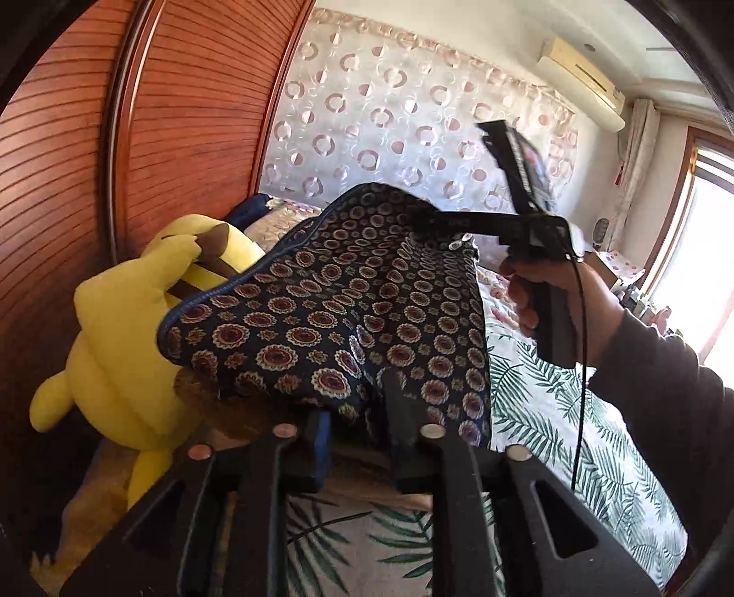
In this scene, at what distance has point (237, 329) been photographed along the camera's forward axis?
0.391 feet

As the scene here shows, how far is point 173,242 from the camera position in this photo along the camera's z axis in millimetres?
285

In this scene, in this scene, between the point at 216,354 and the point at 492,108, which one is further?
the point at 492,108

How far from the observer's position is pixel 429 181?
178.8 centimetres

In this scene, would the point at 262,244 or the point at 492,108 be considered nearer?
the point at 262,244

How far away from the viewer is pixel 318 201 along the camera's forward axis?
1922 millimetres

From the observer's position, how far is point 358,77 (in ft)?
4.650

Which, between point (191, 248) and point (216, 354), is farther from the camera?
point (191, 248)

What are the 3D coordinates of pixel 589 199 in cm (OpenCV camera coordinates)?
(189.6, -89.1, 162.1)

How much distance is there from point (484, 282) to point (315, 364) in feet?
4.254

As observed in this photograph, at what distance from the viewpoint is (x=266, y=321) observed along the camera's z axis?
0.421 ft

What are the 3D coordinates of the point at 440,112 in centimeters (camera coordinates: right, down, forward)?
(54.6, -130.5, 150.5)

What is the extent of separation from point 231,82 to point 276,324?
30.75 inches

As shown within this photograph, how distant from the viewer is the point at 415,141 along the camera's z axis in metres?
1.638

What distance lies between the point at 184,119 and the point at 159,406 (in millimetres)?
587

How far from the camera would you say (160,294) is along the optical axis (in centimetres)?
25.9

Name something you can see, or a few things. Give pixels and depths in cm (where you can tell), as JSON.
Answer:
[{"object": "window", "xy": [707, 257]}, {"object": "small dark navy garment", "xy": [330, 312]}, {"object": "wooden wardrobe", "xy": [138, 138]}, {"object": "leaf-print sheet", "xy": [551, 423], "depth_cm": 24.7}, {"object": "yellow plush toy", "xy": [124, 331], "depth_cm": 20.8}]

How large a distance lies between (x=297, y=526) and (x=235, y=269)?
0.349m
